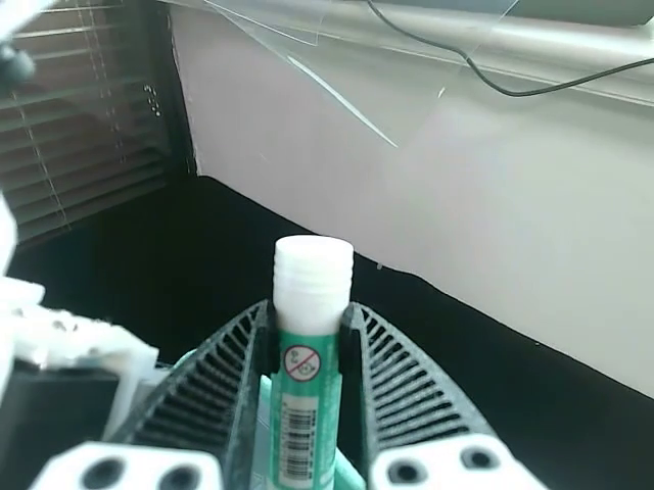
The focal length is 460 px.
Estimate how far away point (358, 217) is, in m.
0.543
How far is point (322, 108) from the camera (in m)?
0.490
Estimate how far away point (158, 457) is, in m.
0.073
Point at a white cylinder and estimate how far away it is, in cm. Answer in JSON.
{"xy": [312, 276], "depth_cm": 12.6}
